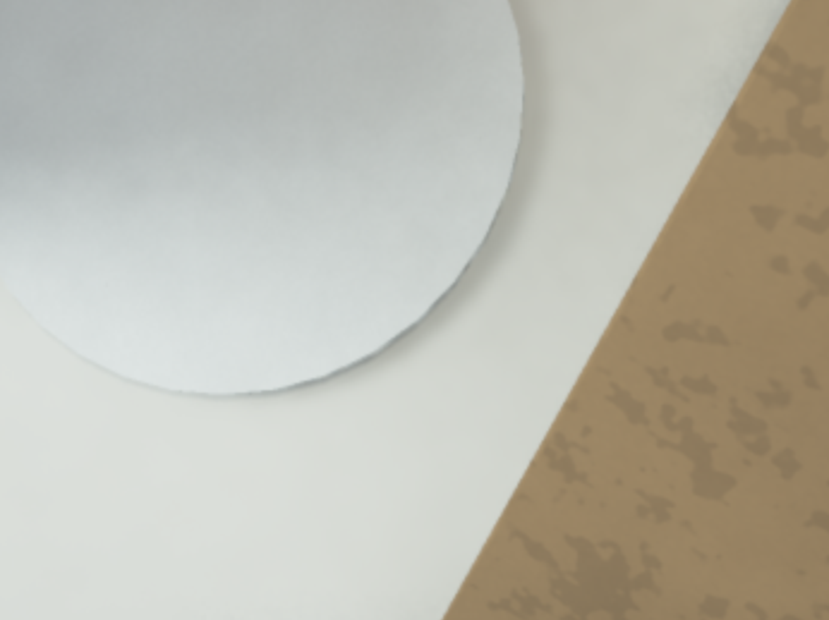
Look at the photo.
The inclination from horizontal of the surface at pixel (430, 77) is 0°.
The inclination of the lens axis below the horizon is 81°.
